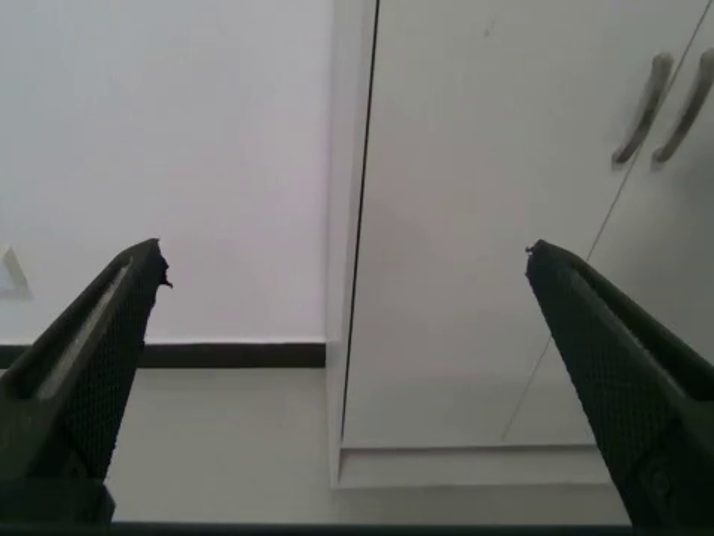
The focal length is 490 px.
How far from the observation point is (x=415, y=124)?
1.263ft

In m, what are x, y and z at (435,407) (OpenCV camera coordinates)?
(0.099, 0.182, 0.644)

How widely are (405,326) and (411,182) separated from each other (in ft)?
0.588

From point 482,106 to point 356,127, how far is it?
9.9 cm

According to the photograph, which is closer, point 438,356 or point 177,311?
point 438,356

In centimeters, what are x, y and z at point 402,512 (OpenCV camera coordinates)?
(6.8, 38.1, 75.5)

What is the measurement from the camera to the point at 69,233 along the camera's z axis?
0.696m

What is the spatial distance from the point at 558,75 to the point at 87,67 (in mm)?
529

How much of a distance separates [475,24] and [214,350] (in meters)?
0.708

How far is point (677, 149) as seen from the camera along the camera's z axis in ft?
1.443

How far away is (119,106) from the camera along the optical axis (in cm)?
59.9

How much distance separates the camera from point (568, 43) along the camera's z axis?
36.7 cm

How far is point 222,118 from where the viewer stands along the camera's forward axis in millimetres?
626

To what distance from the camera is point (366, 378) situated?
58.7 cm

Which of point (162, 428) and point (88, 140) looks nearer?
point (88, 140)

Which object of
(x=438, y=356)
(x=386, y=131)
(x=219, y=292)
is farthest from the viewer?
(x=219, y=292)

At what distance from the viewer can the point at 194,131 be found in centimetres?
63.2

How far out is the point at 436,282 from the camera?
1.632 ft

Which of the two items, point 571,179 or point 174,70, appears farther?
point 174,70

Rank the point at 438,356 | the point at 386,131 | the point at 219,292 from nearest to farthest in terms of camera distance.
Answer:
the point at 386,131 → the point at 438,356 → the point at 219,292

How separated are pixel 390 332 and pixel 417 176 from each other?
0.192m

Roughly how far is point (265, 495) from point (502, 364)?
42.9cm

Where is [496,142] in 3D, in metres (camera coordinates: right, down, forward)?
(0.111, -0.103, 0.408)
